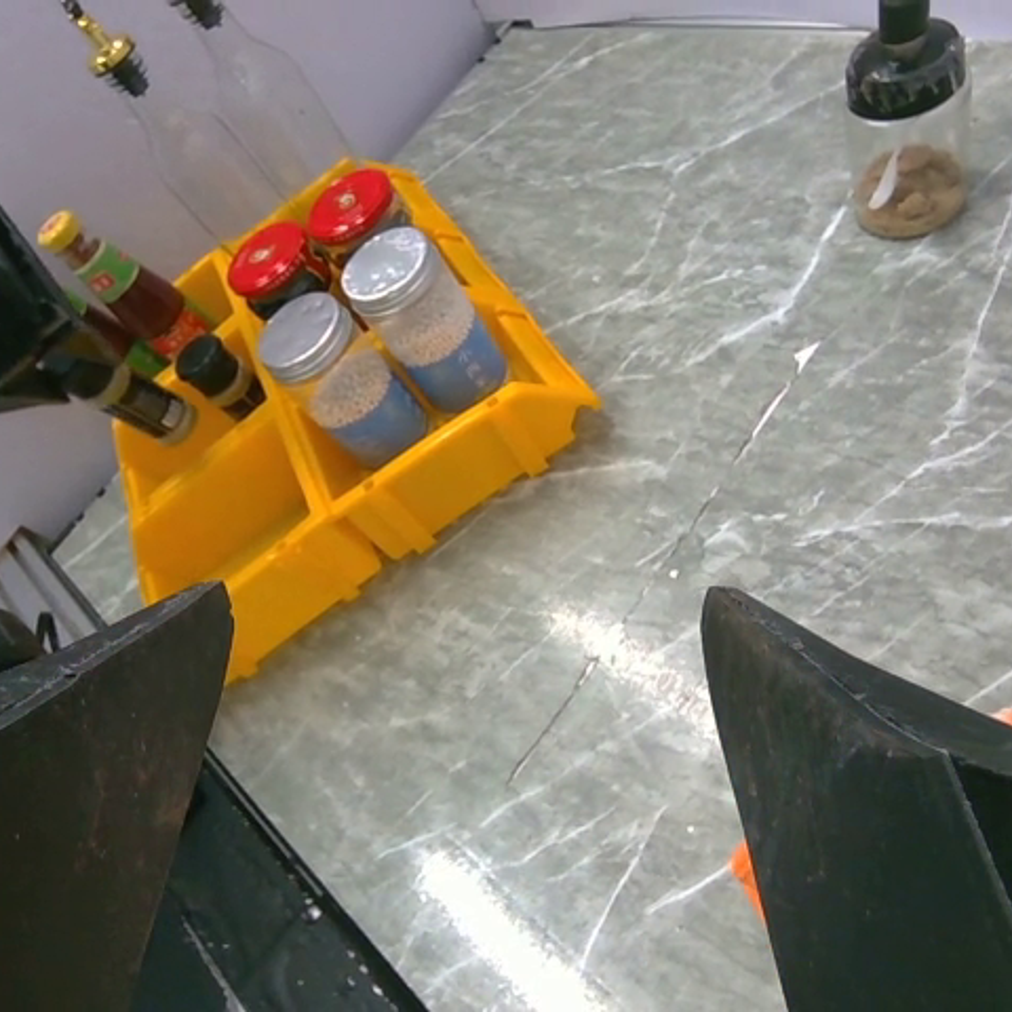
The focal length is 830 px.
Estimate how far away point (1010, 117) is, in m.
0.528
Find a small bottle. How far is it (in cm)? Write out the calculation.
Position in the image: (907, 79)
Edges: (848, 119), (968, 119)
Size in the image = 968 − 848 = 120 px
Actual size ≈ 6.4 cm
Distance = focal length × actual size / size in the image = 830 × 6.4 / 120 = 44.3 cm
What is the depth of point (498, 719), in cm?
46.8
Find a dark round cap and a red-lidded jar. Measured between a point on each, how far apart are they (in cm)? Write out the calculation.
Dark round cap: pixel (205, 363), depth ≈ 58.6 cm
Red-lidded jar: pixel (359, 205), depth ≈ 54.7 cm
Offset in the image plane ≈ 15.1 cm
Depth offset = 58.6 − 54.7 = 3.9 cm
Distance = √(offset in the image plane² + depth offset²) = √(15.1² + 3.9²) = 15.6 cm
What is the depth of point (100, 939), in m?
0.102
